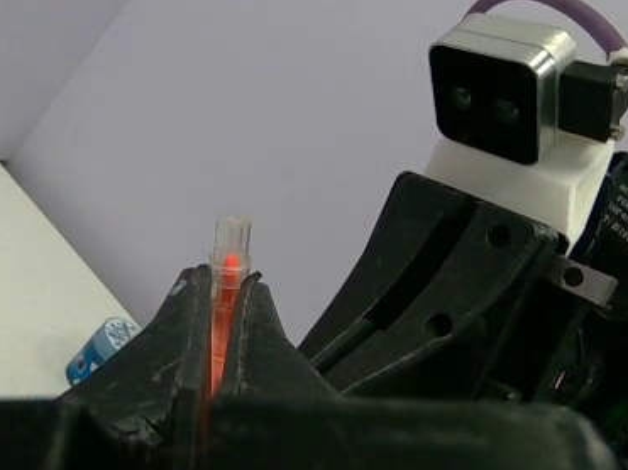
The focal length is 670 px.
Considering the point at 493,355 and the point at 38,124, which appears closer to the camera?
the point at 493,355

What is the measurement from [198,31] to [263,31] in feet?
0.30

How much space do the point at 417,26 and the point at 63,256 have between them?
1.746 ft

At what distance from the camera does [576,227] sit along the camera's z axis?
215 millimetres

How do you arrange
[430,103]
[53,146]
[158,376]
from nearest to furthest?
[158,376] → [430,103] → [53,146]

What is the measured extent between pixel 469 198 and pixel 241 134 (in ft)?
2.19

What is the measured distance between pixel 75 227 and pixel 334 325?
0.81 metres

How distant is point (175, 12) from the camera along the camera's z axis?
0.87 metres

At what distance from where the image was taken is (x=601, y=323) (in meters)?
0.28

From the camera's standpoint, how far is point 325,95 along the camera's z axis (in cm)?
82.3

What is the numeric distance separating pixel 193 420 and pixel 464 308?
123mm

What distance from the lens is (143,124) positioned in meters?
0.90

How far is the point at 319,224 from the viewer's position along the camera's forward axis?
32.80 inches

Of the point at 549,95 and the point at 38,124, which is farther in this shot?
the point at 38,124

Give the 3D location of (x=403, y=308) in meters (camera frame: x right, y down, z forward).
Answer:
(0.027, 0.023, 0.210)

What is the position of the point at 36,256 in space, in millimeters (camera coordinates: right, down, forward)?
(-348, 27, 807)

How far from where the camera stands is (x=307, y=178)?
0.83 meters

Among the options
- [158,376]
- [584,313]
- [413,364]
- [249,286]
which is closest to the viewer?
[158,376]

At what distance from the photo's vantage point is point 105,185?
36.06 inches

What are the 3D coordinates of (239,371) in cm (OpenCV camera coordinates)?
(-1.0, 1.9, 9.1)

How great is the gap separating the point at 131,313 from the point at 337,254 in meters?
0.31

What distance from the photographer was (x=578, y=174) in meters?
0.21

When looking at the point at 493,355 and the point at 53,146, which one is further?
the point at 53,146
